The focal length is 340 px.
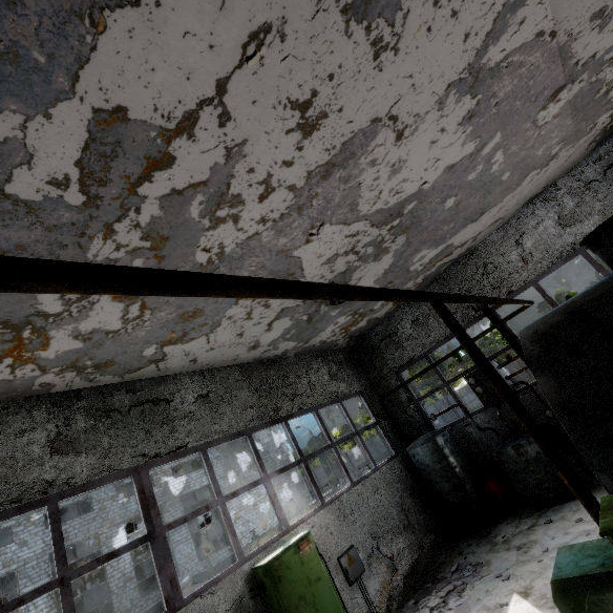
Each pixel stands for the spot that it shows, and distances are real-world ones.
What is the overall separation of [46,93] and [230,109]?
5.21ft

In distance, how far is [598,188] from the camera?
8.90 meters

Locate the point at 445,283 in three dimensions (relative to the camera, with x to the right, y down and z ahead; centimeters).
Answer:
(466, -74, 1141)

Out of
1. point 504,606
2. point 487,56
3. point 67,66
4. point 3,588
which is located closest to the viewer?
point 67,66

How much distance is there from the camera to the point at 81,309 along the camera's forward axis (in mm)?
4854

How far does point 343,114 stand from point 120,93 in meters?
2.55

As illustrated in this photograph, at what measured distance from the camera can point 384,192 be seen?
6.10m

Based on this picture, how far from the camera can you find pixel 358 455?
52.0 meters

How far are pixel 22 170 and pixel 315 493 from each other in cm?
863

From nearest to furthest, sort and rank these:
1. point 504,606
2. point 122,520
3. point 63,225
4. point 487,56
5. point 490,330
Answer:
point 63,225, point 487,56, point 504,606, point 490,330, point 122,520

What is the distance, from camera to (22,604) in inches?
176

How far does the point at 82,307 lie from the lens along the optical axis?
15.8 feet

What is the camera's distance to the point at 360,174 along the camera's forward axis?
212 inches

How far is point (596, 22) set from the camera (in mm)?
5147

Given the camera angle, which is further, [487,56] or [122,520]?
[122,520]

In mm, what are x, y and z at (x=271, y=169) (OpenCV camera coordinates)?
(-464, -1791, 4456)

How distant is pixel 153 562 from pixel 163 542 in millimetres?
306

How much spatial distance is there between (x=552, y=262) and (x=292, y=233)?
7.99 metres

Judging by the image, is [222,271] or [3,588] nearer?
[222,271]

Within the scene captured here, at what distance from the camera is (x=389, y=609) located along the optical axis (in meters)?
7.67

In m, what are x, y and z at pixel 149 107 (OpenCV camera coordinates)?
(-1.48, -1.86, 3.18)

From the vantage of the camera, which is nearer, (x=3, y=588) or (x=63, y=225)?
(x=63, y=225)

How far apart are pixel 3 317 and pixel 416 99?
6.21 meters
